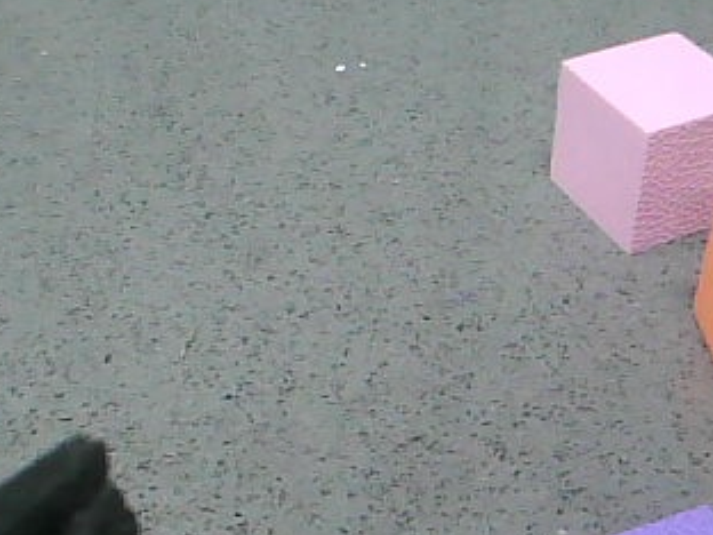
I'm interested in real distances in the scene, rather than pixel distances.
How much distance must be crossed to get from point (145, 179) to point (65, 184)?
33 mm

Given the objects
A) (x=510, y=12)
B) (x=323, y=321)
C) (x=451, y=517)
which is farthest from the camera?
(x=510, y=12)

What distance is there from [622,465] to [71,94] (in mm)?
333

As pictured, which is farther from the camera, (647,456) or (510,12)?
(510,12)

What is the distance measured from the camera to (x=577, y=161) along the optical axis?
1.540 feet

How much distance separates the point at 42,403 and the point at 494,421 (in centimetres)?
15.5

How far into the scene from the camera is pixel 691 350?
0.407 m

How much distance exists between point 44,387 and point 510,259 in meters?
0.182

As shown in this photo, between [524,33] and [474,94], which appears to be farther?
[524,33]

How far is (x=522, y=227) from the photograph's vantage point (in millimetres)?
469

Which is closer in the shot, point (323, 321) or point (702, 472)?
point (702, 472)

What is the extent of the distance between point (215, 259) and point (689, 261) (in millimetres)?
192

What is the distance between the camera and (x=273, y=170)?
1.664ft

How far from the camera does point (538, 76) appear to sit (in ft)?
1.866

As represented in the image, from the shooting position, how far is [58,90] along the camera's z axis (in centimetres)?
56.6

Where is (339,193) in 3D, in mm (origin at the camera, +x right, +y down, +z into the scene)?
(-7, -32, 492)

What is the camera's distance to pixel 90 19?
62.4 centimetres

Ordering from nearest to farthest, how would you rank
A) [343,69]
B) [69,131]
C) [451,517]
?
1. [451,517]
2. [69,131]
3. [343,69]

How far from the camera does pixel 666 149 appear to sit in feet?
1.389

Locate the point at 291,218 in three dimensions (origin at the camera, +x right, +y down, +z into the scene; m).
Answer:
(-0.027, -0.021, 0.479)

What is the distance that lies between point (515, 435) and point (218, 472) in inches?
3.90

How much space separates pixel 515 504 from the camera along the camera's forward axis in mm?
355

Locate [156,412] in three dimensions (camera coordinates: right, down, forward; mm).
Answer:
(-68, 50, 393)
